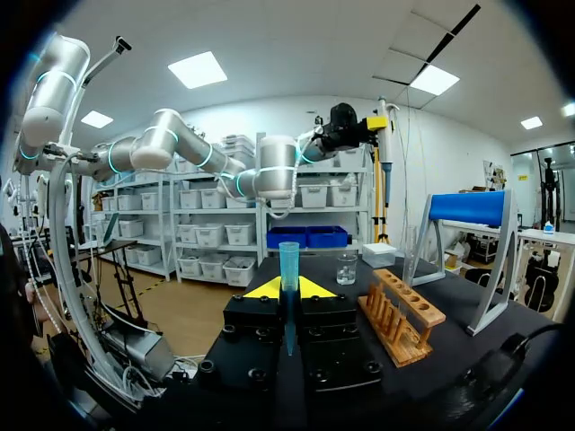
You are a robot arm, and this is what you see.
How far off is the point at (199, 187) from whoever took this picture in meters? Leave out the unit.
2.52
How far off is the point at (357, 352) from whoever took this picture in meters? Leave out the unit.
0.07
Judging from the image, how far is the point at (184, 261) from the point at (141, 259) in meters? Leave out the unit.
0.98
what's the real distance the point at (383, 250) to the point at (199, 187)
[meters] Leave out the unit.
2.56
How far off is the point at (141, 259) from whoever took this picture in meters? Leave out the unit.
2.14
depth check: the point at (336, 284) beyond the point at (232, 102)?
No.
